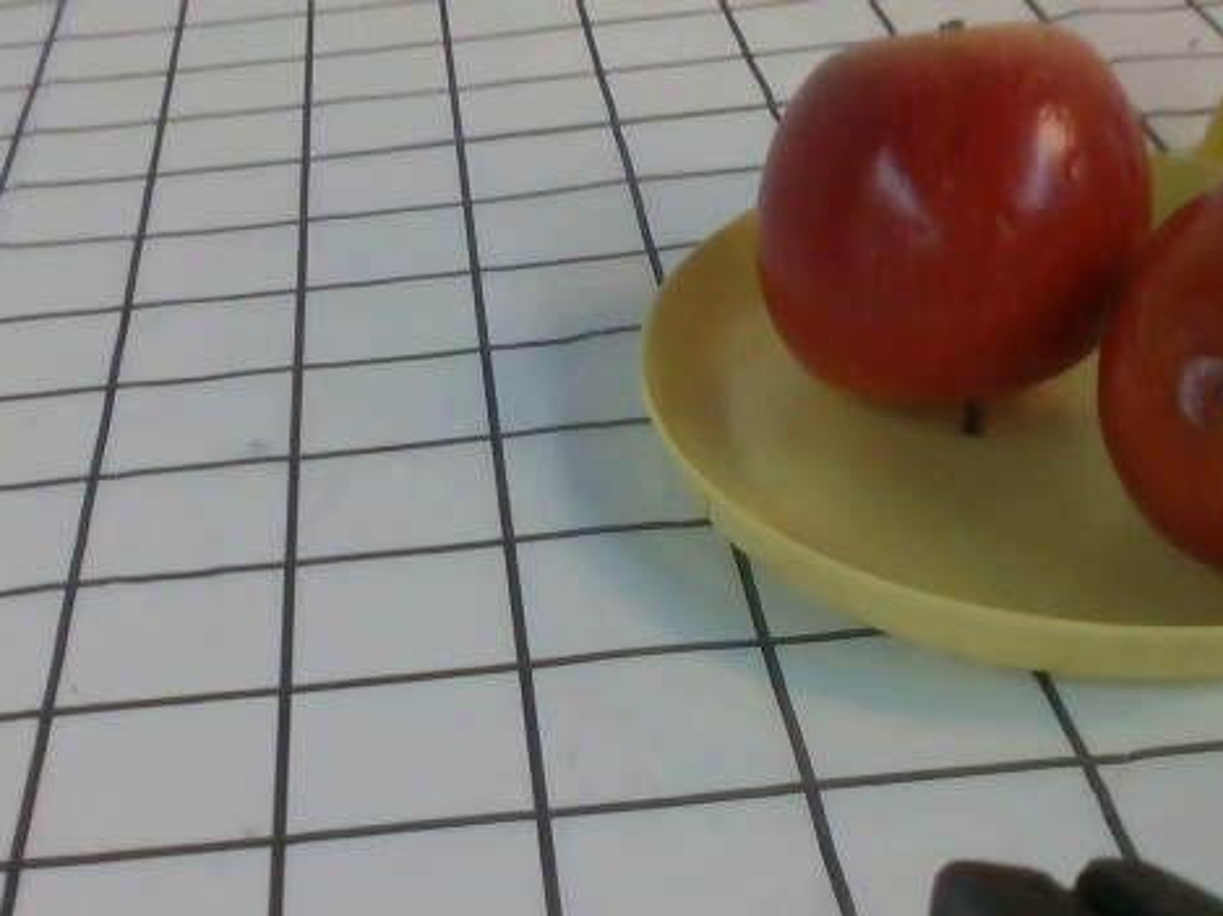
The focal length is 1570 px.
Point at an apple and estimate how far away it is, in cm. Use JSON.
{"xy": [955, 183], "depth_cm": 29.5}
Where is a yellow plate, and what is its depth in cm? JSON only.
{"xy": [1002, 549], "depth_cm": 31.9}
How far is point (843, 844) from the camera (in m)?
0.272
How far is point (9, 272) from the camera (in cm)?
45.8
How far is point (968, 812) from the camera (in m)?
0.273
